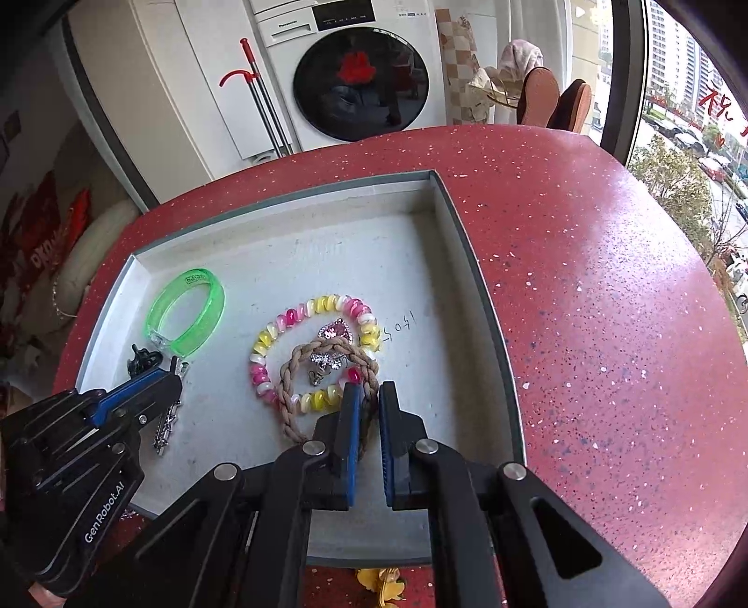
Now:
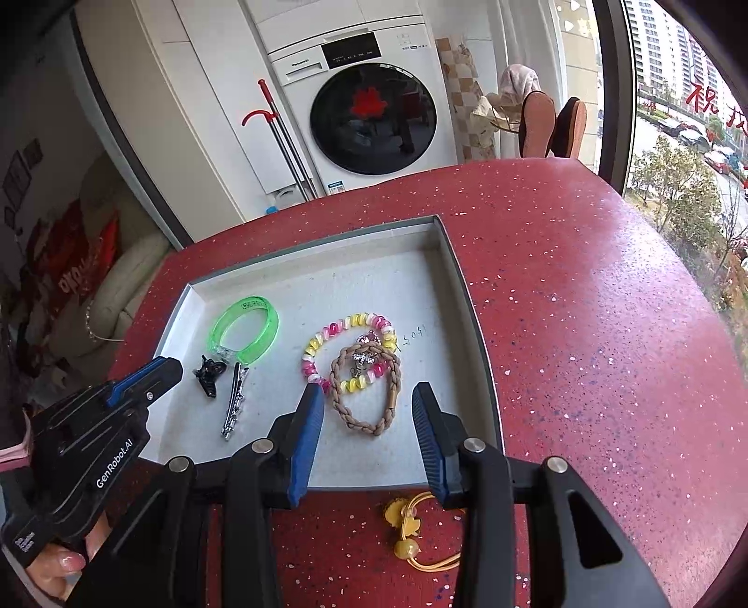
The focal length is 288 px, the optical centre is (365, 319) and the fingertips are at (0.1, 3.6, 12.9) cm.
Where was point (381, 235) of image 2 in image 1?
[361, 192]
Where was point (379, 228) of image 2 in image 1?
[360, 183]
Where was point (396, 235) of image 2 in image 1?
[380, 194]
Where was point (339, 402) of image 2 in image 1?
[290, 426]
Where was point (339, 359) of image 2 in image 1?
[290, 363]
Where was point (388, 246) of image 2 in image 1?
[368, 207]
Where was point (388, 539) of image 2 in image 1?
[361, 600]
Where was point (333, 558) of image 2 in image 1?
out of view
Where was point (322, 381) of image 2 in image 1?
[272, 393]
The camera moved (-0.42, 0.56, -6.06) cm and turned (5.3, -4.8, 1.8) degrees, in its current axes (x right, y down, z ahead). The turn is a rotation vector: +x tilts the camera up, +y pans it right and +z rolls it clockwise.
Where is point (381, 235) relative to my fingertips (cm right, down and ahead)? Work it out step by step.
Same point in image 1: (361, 192)
Lens distortion: too large to triangulate
Estimated depth ≈ 25.7 cm
Right of the camera ≈ 1.5 cm
Down from the camera ≈ -7.7 cm
Offset = (right, down, depth) - fingertips = (1.5, -7.7, 25.7) - (0.1, 3.6, 12.9) = (1.4, -11.3, 12.8) cm
Between the fingers? no
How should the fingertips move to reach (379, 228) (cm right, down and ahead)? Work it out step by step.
Same point in image 1: (360, 183)
Lens distortion: too large to triangulate
Estimated depth ≈ 25.2 cm
Right of the camera ≈ 1.3 cm
Down from the camera ≈ -8.2 cm
Offset = (right, down, depth) - fingertips = (1.3, -8.2, 25.2) - (0.1, 3.6, 12.9) = (1.2, -11.8, 12.3) cm
Between the fingers? no
